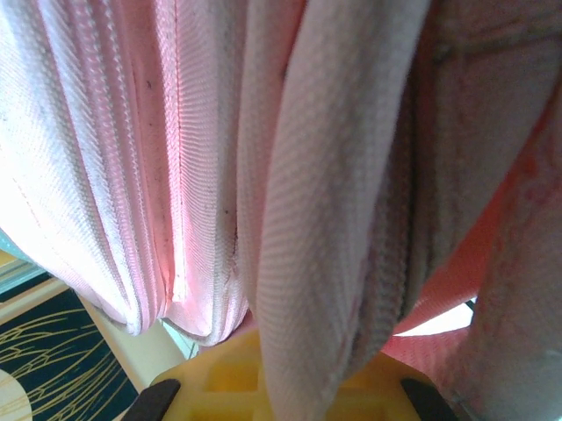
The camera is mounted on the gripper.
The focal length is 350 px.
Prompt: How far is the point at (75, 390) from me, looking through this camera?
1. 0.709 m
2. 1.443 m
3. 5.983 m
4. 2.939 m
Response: 1.

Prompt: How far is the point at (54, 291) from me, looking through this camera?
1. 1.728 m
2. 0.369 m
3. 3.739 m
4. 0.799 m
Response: 4.

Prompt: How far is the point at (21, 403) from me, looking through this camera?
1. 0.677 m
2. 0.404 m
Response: 1.

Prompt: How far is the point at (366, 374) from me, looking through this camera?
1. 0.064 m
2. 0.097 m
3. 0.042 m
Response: 1.

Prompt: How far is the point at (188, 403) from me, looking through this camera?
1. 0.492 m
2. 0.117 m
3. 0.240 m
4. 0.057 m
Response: 4.

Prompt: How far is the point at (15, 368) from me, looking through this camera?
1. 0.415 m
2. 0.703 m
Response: 2.

